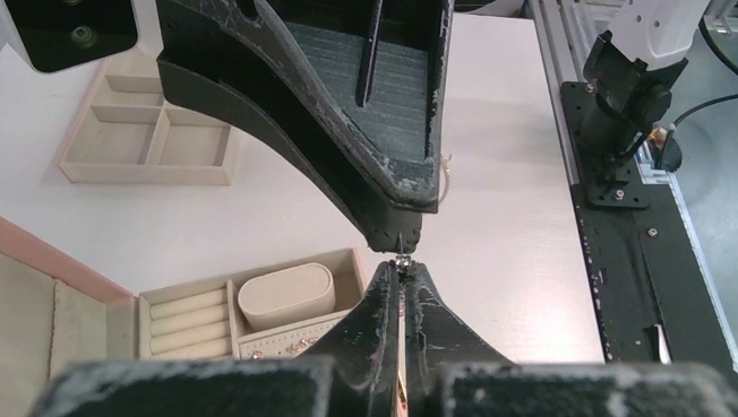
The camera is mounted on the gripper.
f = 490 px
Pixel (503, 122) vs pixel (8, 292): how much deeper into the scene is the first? about 30.5 centimeters
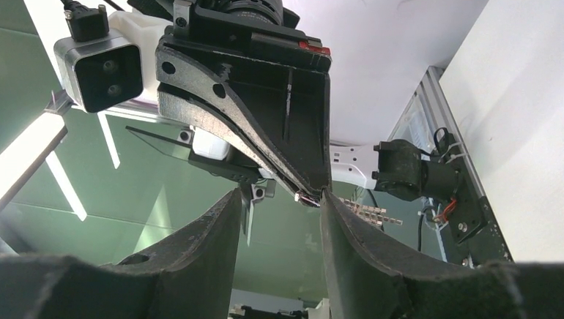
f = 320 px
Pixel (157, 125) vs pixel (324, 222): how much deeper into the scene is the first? about 79.2 centimeters
